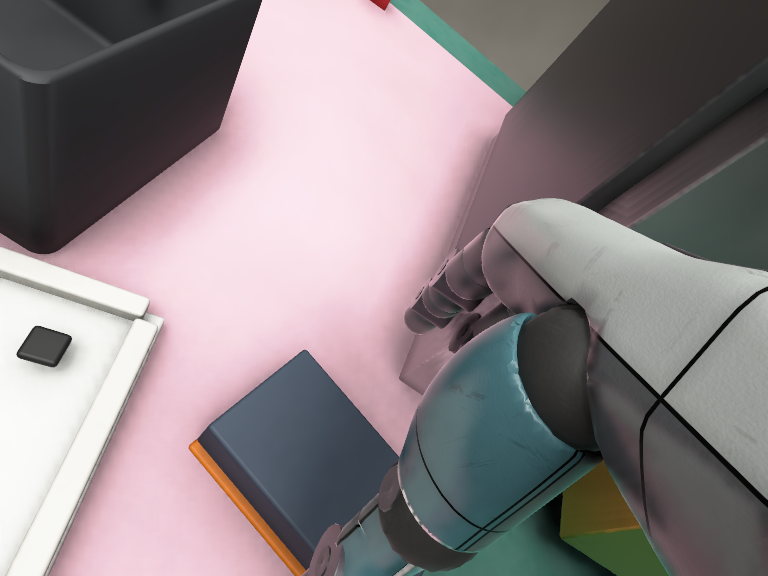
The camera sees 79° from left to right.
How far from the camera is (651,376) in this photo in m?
0.07

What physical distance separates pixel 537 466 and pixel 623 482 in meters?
0.02

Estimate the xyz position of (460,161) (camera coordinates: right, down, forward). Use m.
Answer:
(0.085, -0.140, 0.515)

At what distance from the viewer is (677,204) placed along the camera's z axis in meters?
0.18

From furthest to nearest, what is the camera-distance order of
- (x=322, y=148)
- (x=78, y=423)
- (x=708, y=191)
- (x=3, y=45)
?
(x=322, y=148) → (x=3, y=45) → (x=78, y=423) → (x=708, y=191)

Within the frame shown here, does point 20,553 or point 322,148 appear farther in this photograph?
point 322,148

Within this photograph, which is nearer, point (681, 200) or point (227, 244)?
point (681, 200)

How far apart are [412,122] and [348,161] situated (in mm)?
127

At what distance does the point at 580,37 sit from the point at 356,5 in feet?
0.91

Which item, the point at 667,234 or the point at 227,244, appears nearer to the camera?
the point at 667,234

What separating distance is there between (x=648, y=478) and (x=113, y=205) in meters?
0.30

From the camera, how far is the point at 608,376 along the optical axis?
0.08 m

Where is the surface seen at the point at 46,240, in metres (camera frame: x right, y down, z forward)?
(-0.173, -0.024, 0.238)

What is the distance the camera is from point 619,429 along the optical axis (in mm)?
76

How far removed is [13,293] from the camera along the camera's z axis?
0.22 meters

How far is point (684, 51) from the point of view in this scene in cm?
22.7

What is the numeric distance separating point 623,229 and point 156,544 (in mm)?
230

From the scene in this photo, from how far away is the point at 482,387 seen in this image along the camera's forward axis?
98 millimetres

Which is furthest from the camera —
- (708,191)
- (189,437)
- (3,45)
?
(3,45)

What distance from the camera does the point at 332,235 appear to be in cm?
36.1

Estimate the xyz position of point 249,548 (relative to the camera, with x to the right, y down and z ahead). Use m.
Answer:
(-0.066, 0.128, 0.229)

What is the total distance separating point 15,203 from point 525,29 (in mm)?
2033

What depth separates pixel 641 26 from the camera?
309 millimetres
